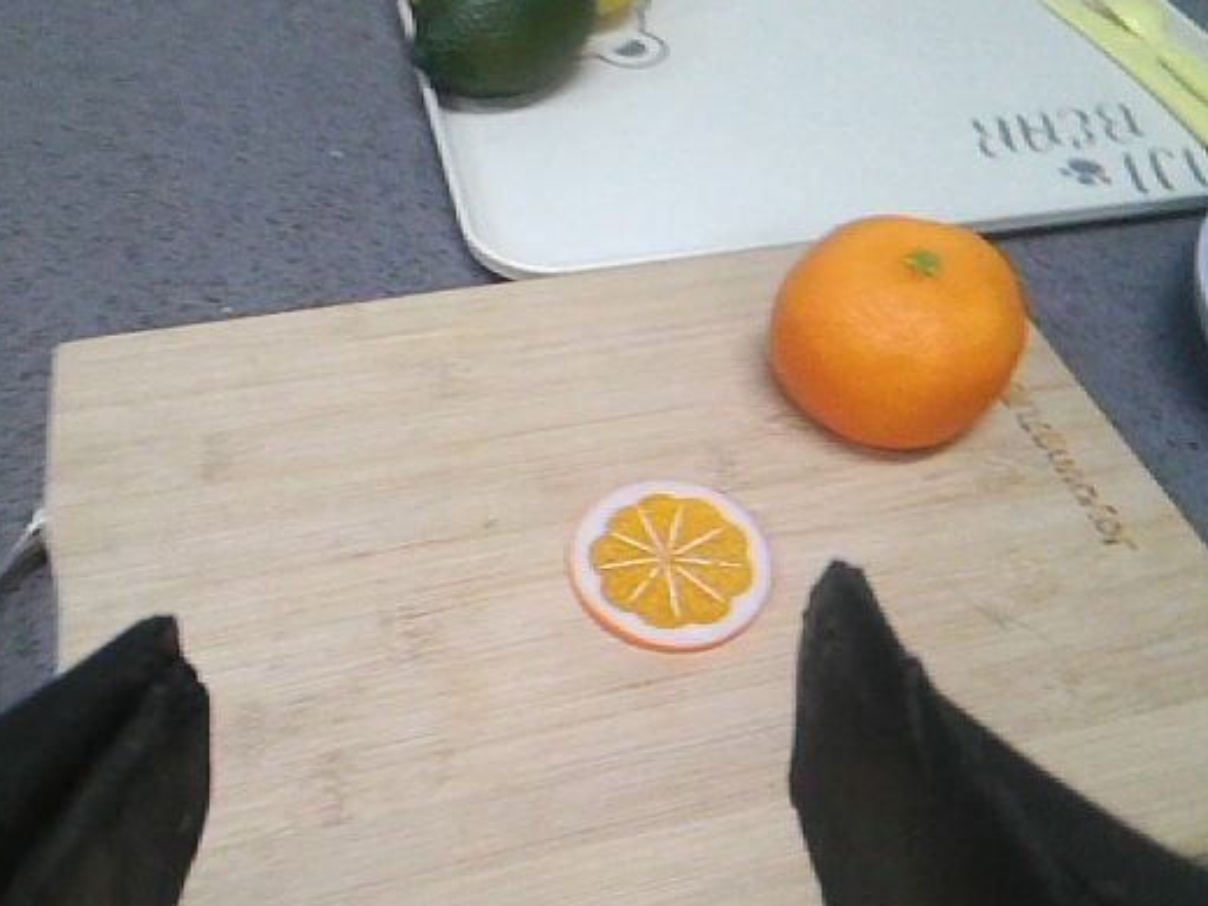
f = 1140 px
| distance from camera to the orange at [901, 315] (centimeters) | 32.9 |
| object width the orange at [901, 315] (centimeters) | 7.1 |
